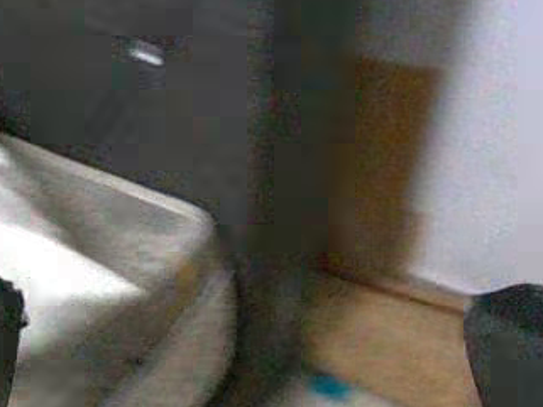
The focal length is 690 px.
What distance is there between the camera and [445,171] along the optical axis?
1060 millimetres

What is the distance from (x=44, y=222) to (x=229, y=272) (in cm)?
28.7

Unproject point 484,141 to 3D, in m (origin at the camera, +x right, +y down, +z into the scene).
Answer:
(0.294, -0.084, 1.020)

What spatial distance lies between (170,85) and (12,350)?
59.4 cm

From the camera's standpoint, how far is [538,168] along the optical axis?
1.00 meters

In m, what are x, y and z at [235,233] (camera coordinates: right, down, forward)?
(-0.038, 0.033, 0.717)

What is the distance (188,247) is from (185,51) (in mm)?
183

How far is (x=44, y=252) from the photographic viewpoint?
1.485 feet

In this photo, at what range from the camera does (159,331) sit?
62.0 cm

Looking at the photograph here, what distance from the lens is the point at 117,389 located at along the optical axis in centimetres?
57.2

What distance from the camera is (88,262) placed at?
462mm

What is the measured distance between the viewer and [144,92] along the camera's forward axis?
68.9 centimetres

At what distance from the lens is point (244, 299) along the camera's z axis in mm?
760

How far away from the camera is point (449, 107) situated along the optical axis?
1020 mm

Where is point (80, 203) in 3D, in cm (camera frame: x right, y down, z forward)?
(-20.0, 0.1, 70.9)
